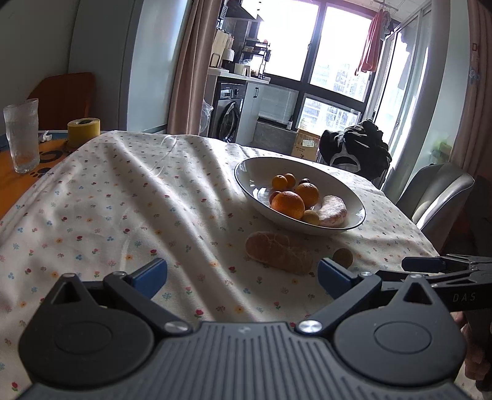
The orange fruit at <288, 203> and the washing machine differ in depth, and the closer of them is the orange fruit.
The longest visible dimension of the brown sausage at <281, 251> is 3 inches.
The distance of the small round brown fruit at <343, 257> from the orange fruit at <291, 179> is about 7 inches.
